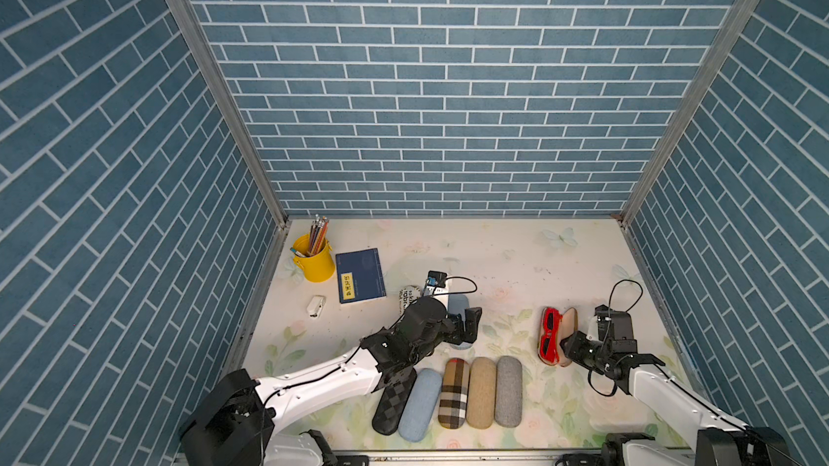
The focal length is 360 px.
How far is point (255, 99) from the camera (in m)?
0.942
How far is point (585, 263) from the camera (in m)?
1.120
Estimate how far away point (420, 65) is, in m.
0.878
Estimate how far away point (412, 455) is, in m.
0.785
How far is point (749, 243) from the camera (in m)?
0.784
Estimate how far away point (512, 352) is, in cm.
93.2
